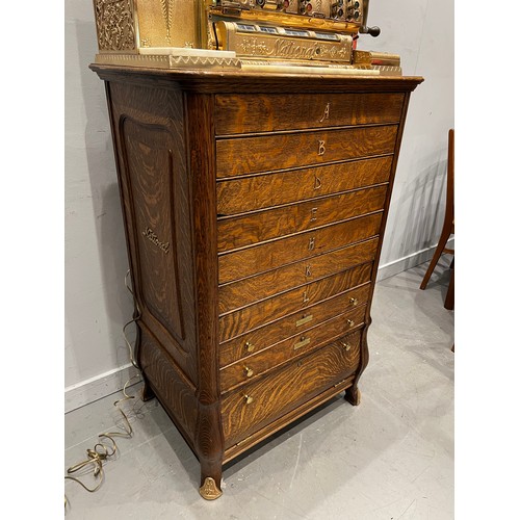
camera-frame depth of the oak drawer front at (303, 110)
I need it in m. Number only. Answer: 1.39
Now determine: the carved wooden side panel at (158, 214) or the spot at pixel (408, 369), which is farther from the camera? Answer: spot at pixel (408, 369)
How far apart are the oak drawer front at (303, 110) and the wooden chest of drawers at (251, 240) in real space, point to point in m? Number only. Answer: 0.31
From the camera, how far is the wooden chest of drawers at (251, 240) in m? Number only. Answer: 1.44
